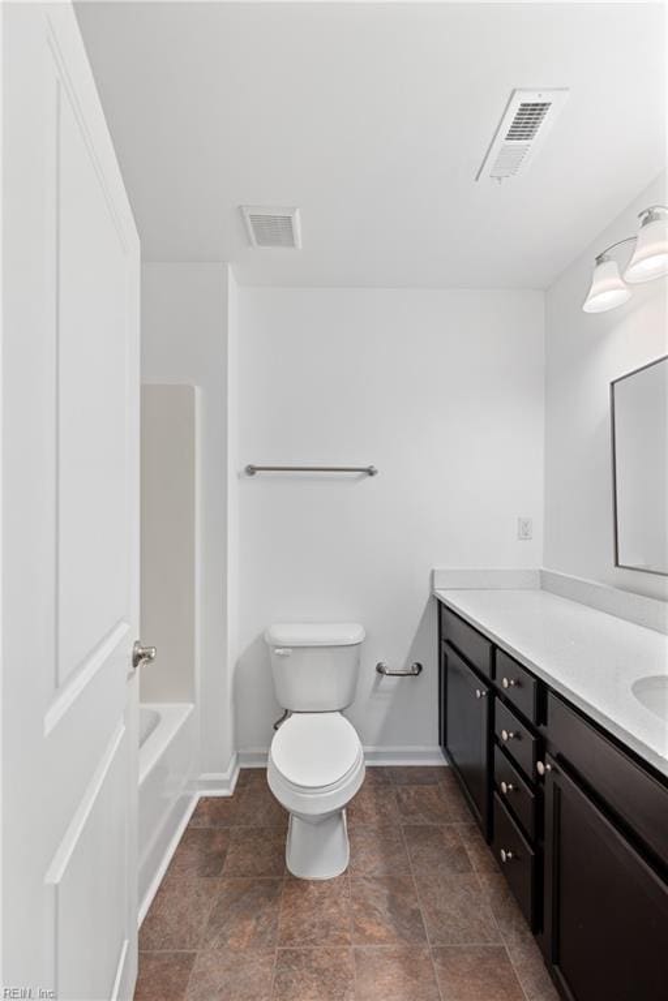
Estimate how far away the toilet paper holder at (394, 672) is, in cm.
250.0
